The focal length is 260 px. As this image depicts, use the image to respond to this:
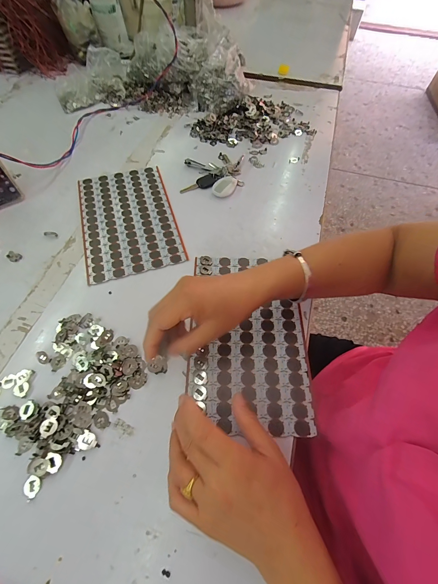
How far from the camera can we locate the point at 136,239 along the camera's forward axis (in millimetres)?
441

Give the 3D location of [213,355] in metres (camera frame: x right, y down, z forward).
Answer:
(-0.007, 0.083, 0.343)

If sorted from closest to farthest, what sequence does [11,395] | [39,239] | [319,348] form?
[11,395]
[39,239]
[319,348]

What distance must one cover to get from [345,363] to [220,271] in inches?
10.25

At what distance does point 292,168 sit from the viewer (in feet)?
1.781

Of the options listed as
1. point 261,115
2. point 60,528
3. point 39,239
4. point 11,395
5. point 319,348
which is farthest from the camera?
point 261,115

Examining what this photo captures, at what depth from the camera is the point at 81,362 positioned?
334mm

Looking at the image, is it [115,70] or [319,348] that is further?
[115,70]

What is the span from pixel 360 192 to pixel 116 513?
185.6cm

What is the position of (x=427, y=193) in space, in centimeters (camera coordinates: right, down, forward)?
(128.0, -60.3, 160.5)

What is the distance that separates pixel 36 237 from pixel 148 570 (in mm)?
471

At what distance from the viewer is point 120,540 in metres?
0.254

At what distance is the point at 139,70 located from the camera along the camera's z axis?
0.648m

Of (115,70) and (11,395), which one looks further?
(115,70)

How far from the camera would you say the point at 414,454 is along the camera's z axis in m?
0.187

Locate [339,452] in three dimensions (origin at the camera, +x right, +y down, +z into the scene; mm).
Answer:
(133, 176, 289)

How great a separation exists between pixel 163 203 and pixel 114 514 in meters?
0.447

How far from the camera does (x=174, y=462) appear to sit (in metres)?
0.242

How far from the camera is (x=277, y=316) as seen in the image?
373 mm

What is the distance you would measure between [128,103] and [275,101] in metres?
0.370

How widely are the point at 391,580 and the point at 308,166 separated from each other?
0.591 metres

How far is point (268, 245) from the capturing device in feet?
1.443

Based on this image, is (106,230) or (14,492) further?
(106,230)
